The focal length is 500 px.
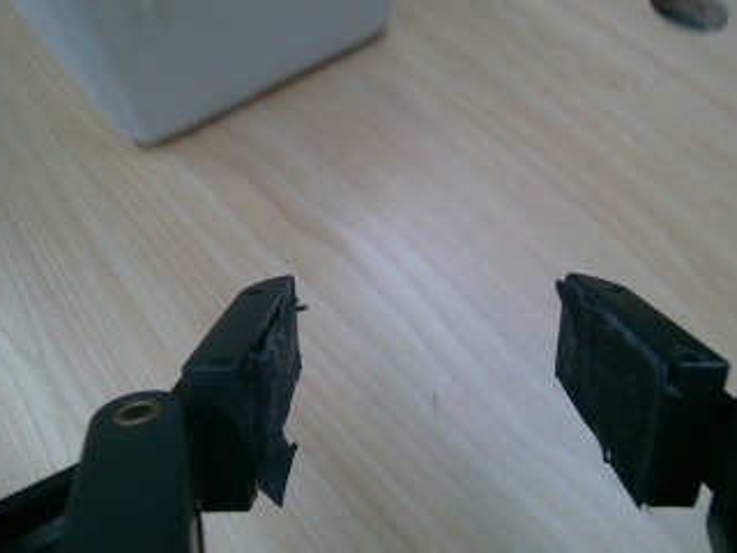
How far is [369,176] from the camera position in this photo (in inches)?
9.08

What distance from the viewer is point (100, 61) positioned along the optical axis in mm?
192

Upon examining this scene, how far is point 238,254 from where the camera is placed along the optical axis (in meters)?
0.208

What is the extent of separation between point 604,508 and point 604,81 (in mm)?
216

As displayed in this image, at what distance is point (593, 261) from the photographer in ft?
0.699

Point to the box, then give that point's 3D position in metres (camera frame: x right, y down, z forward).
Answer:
(210,56), at (-0.068, -0.096, 0.219)

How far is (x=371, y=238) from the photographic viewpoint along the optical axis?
8.45 inches

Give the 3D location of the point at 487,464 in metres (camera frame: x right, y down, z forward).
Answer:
(0.042, 0.066, 0.173)

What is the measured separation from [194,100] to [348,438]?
164 millimetres

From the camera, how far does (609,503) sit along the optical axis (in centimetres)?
16.8

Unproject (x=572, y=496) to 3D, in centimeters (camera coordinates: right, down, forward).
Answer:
(7.0, 7.6, 16.9)

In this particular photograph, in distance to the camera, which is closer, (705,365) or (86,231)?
(705,365)

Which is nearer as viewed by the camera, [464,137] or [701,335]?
[701,335]

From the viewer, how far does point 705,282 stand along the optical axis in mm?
210

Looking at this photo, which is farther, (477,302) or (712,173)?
(712,173)

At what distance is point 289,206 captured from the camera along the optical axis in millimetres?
221

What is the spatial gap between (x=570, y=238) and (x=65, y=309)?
208 mm

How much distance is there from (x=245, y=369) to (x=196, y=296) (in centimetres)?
13.7
